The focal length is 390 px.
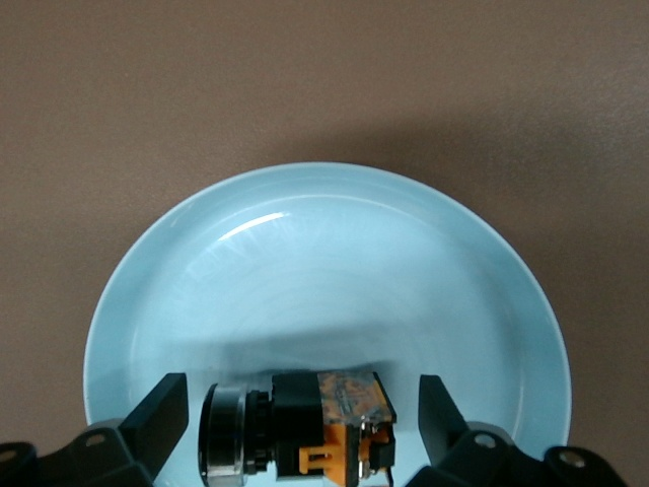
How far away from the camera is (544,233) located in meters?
0.153

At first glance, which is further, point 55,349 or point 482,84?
point 55,349

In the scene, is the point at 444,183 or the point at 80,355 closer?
the point at 444,183

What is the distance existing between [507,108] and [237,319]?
132mm

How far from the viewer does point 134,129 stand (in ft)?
0.513

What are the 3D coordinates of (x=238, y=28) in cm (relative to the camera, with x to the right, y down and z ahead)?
(-3.4, -8.3, 14.8)

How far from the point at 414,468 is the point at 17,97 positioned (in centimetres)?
22.3

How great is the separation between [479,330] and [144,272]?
13.1cm

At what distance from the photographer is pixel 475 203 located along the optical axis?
6.01 inches

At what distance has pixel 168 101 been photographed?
0.505 ft

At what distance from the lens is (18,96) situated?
15.7cm

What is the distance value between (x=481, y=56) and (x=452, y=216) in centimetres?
6.1

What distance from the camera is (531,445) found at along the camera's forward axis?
5.98 inches

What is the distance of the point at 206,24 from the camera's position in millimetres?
149

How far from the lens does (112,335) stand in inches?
6.06

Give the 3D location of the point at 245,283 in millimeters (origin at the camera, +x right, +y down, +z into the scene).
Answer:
(-32, 14, 156)
